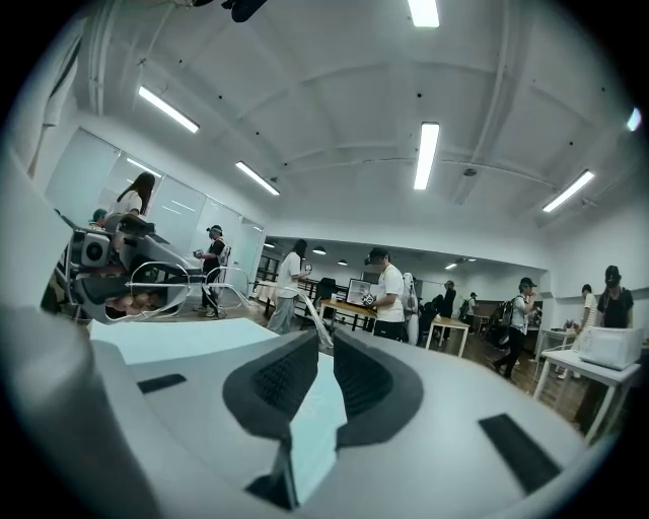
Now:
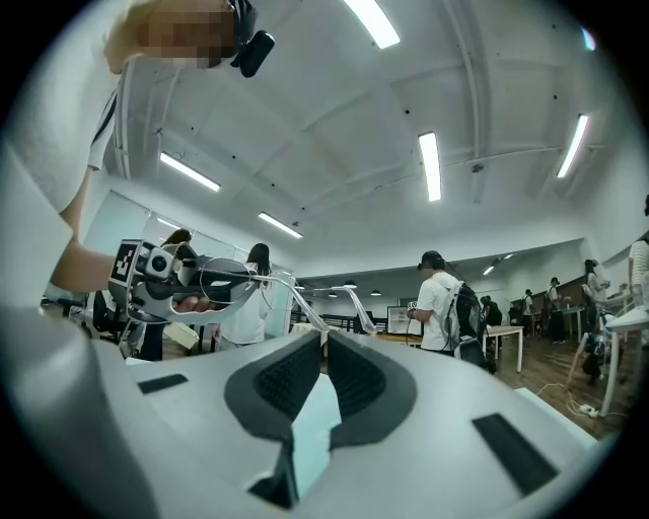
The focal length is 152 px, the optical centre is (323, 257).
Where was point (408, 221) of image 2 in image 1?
[388, 201]
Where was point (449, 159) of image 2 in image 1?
[445, 155]
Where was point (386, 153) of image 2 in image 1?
[385, 129]
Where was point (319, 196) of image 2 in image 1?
[305, 155]
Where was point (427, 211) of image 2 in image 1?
[409, 197]
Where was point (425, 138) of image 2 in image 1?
[428, 127]
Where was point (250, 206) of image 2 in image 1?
[229, 153]
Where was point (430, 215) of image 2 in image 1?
[411, 202]
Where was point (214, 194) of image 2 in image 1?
[191, 135]
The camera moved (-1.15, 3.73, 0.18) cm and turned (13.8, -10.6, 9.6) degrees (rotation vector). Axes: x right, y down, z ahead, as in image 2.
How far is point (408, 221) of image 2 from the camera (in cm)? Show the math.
Same point in image 1: (388, 201)
Lens distortion: too large to triangulate
Estimated depth ≈ 356.0 cm
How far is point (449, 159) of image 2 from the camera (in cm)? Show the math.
Same point in image 1: (445, 155)
Lens distortion: too large to triangulate
Estimated depth ≈ 204.9 cm
